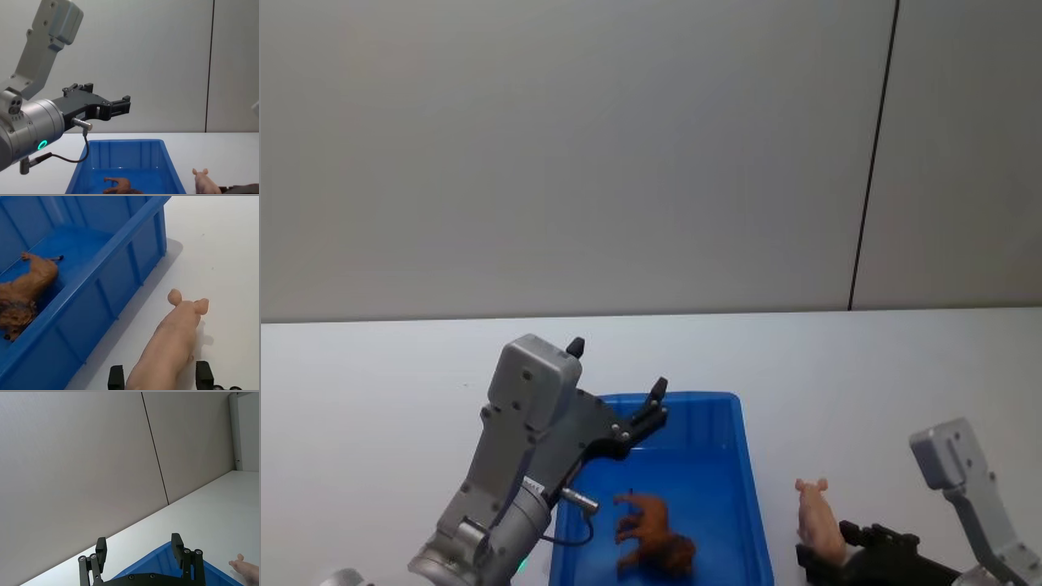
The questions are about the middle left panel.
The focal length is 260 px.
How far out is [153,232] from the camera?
25.0 centimetres

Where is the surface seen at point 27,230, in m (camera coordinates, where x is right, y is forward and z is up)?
(-0.120, 0.322, 0.074)

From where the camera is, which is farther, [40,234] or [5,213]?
[40,234]

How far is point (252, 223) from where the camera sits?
294 mm

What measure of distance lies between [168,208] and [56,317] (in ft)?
0.809

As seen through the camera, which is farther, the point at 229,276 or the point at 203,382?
the point at 229,276

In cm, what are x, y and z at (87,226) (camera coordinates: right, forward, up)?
(-5.2, 33.9, 8.4)

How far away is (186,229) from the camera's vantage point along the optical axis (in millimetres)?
311

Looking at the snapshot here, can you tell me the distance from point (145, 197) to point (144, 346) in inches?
5.75

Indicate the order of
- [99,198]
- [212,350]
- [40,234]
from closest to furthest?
[212,350] → [99,198] → [40,234]

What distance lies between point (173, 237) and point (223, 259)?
6.8 centimetres

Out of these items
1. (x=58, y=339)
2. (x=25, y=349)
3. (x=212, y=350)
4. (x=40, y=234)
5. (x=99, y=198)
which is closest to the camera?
(x=25, y=349)

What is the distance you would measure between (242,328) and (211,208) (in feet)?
0.606

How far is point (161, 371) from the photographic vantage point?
14.8 cm

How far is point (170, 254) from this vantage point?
286mm

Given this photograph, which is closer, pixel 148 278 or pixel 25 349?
pixel 25 349

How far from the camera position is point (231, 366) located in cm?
18.8

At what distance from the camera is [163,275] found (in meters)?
0.267

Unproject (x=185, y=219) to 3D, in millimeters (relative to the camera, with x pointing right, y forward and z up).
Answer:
(70, 324, 92)

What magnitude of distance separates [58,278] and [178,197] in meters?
0.201

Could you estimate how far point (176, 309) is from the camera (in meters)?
0.183

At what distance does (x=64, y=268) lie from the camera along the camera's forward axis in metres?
0.300

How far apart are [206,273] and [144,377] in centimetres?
14.6
